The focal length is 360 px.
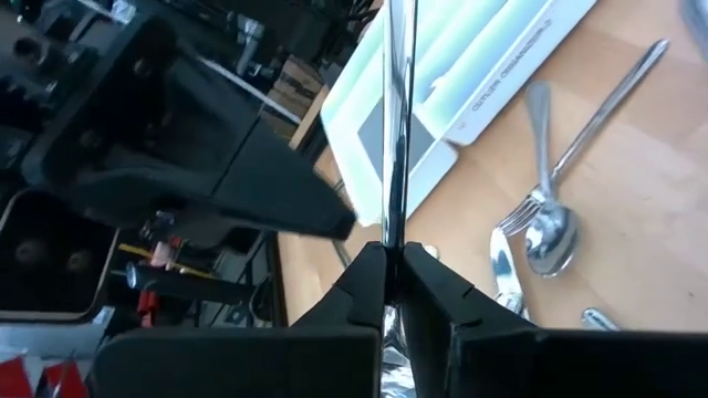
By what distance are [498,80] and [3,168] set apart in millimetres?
323

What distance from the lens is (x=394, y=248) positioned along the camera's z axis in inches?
3.97

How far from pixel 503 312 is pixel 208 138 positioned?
9.3 centimetres

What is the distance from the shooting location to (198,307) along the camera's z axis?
4.346 m

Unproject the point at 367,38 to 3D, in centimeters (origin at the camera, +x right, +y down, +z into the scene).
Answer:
(1.6, -24.1, 52.2)

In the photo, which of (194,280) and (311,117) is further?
(194,280)

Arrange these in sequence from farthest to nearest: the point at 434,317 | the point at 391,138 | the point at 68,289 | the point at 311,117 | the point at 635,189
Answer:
the point at 311,117 > the point at 635,189 > the point at 68,289 > the point at 391,138 > the point at 434,317

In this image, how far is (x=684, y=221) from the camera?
20.3 centimetres

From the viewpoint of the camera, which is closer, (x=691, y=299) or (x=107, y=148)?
(x=107, y=148)

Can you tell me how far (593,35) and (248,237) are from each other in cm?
30.8

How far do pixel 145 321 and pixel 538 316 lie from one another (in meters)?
2.959

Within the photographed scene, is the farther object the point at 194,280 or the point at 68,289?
the point at 194,280

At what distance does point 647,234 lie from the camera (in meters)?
0.215

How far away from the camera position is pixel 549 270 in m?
0.238

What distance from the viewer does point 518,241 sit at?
0.283 meters

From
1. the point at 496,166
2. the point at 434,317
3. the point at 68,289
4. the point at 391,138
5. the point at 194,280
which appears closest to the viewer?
the point at 434,317

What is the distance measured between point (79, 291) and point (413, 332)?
0.130m

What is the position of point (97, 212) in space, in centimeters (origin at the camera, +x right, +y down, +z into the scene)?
(-8.4, 0.3, 11.5)

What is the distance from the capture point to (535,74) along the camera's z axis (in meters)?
0.321

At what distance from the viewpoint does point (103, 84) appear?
99mm

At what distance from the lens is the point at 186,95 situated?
11.1 cm

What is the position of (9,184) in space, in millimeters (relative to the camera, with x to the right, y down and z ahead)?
(-117, -6, 120)

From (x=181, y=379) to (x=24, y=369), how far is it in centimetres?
464.8
